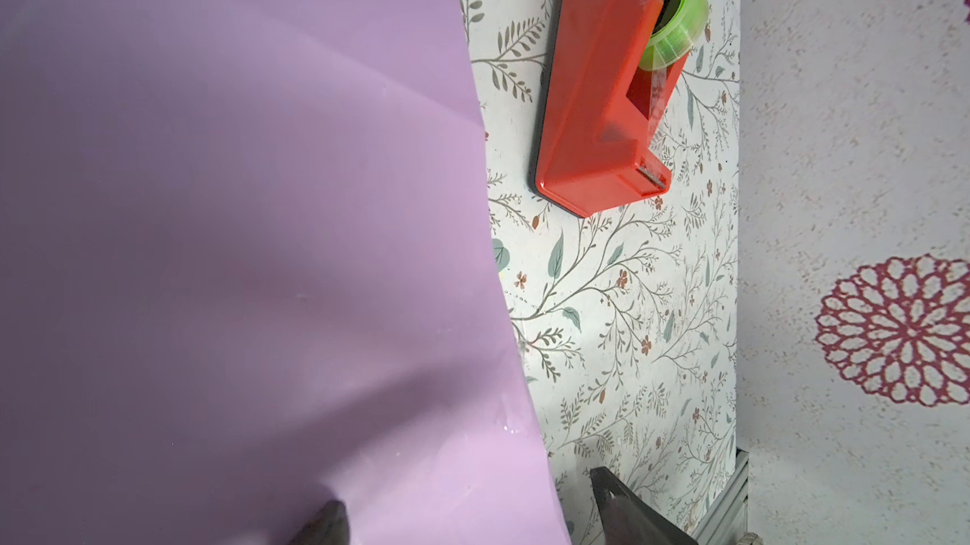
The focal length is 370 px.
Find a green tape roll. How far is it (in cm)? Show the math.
Position in the image: (685, 12)
Opposite edges: (659, 18), (701, 32)
Size in the image = √((701 - 659)² + (32 - 18)²) = 44 px
Physical size ≈ 2.6 cm
Distance from the camera = focal length · physical size / size in the image = 370 · 2.6 / 44 = 21.9 cm
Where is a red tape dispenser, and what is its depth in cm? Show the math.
Position in the image: (632, 19)
Opposite edges: (549, 81), (667, 99)
Size in the image = √((667 - 549)² + (99 - 81)²) = 119 px
Physical size ≈ 7.2 cm
Distance from the camera = focal length · physical size / size in the image = 370 · 7.2 / 119 = 22.4 cm
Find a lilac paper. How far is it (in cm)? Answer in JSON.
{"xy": [230, 107], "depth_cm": 7.2}
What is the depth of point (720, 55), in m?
0.436
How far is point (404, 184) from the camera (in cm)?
9.7
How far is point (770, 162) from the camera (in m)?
0.522
